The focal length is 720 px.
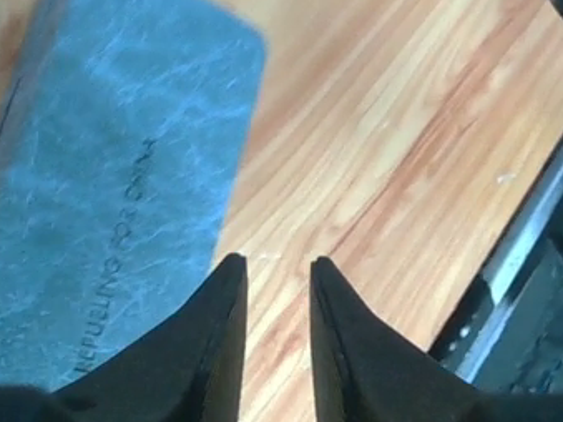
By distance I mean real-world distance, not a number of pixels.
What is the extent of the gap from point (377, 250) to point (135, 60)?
0.14 m

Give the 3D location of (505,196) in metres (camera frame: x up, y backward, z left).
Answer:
(0.007, -0.350, -0.109)

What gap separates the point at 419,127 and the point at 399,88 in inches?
0.77

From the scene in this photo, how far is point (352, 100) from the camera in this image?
29.4 cm

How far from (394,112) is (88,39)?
15.0 centimetres

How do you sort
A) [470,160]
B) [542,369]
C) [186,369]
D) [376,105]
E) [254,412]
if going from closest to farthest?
1. [186,369]
2. [254,412]
3. [376,105]
4. [470,160]
5. [542,369]

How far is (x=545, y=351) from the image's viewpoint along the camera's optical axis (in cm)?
36.3

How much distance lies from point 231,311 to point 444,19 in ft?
0.82

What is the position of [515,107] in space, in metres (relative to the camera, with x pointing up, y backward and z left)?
(0.052, -0.356, -0.116)

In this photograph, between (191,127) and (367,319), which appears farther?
(191,127)

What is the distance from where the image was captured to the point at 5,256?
0.595ft

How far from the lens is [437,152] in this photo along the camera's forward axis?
0.32m

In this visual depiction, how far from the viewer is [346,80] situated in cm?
29.2

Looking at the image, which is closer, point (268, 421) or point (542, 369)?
point (268, 421)

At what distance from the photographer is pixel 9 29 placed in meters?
0.21

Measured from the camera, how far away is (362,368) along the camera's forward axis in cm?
8.7

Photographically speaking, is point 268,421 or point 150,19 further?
point 268,421

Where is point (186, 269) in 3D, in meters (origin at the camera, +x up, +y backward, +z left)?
(-0.017, -0.210, 0.028)

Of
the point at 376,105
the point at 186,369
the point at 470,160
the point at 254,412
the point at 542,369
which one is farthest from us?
the point at 542,369

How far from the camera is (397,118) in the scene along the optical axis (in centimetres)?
30.9

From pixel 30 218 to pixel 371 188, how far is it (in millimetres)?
153

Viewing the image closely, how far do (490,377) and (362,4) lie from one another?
0.599 ft

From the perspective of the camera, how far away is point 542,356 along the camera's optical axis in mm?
360
